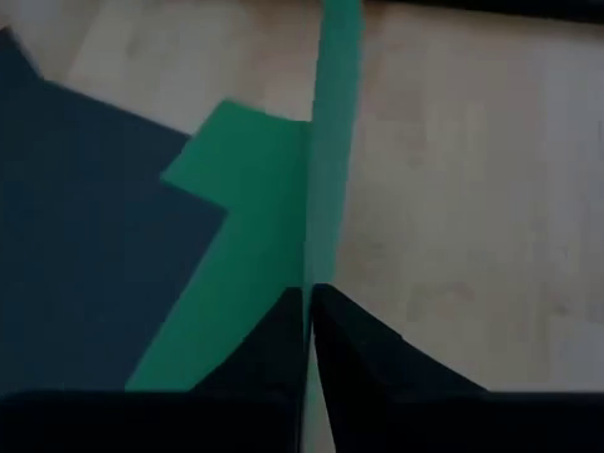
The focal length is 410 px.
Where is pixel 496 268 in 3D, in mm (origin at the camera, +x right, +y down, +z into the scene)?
(128, 28, 283)

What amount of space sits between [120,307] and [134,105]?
16.5 centimetres

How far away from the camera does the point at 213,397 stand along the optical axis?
33 millimetres

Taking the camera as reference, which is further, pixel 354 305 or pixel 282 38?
pixel 282 38

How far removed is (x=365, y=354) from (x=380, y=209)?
0.24m

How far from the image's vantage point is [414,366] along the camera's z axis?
0.06m

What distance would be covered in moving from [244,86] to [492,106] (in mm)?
195

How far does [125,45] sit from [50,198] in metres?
0.15

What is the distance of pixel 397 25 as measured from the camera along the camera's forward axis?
357mm

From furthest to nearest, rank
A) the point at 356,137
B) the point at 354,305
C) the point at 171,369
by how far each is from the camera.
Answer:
the point at 356,137 > the point at 171,369 > the point at 354,305

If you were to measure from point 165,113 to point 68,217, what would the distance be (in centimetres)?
11.0

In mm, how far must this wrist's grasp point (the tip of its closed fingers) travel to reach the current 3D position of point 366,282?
174

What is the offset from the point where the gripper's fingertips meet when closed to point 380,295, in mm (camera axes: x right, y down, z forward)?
(50, 26, 165)

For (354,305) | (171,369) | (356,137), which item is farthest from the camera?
(356,137)

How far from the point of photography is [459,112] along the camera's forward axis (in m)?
0.33

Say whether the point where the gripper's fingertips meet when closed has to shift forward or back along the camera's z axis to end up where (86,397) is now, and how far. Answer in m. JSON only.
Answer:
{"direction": "back", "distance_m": 0.078}

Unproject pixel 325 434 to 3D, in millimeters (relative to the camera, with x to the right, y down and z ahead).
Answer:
(13, 123, 243)

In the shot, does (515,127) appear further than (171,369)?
Yes

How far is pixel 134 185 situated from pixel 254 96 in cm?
11.9

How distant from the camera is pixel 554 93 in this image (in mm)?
333

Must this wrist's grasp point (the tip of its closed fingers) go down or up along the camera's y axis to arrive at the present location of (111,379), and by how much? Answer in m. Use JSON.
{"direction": "down", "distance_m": 0.079}

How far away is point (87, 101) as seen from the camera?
323 millimetres

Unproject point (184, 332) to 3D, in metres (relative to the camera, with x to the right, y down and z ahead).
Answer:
(-0.077, 0.070, 0.261)

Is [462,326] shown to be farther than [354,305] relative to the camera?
Yes

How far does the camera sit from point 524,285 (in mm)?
279

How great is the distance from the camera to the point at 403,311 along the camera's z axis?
0.27m

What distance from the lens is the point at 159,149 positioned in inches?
12.14
